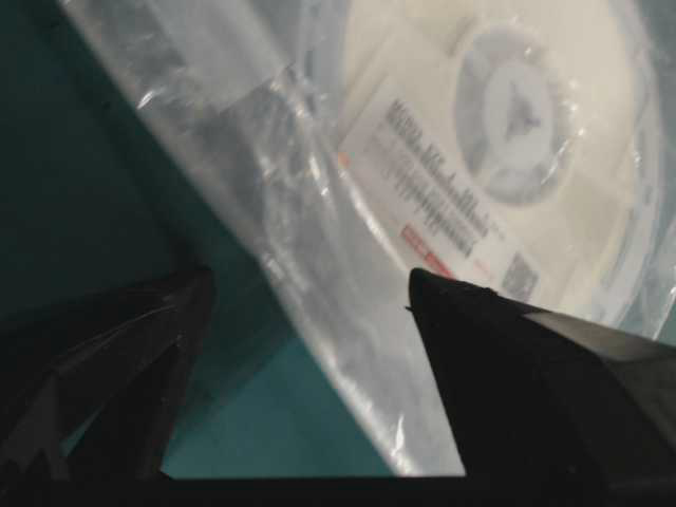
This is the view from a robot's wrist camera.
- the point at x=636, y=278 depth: 28.2 cm
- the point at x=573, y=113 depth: 25.5 cm
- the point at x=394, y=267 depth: 20.2 cm
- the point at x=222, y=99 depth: 16.6 cm
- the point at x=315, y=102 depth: 18.4 cm
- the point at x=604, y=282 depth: 26.8 cm
